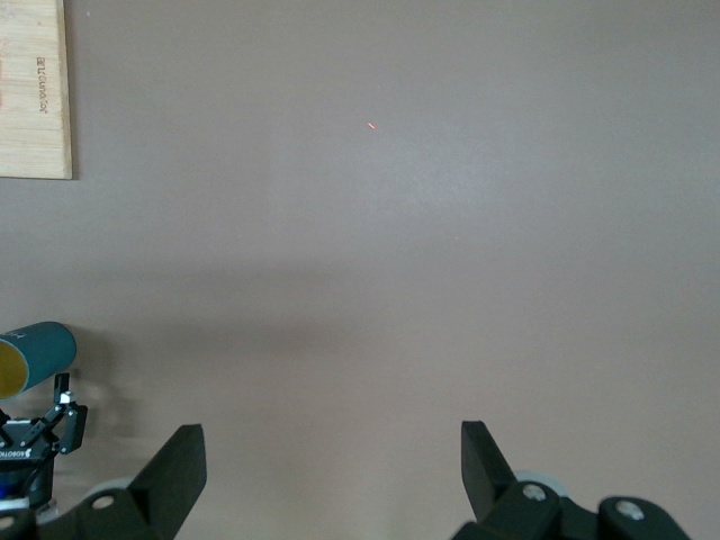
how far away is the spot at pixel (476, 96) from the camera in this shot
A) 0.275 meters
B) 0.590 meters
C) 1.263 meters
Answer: B
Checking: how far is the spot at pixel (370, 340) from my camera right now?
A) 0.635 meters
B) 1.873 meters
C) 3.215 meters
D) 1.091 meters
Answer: A
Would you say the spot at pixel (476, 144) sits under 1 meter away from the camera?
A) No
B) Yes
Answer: B
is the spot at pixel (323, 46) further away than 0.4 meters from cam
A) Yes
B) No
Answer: A
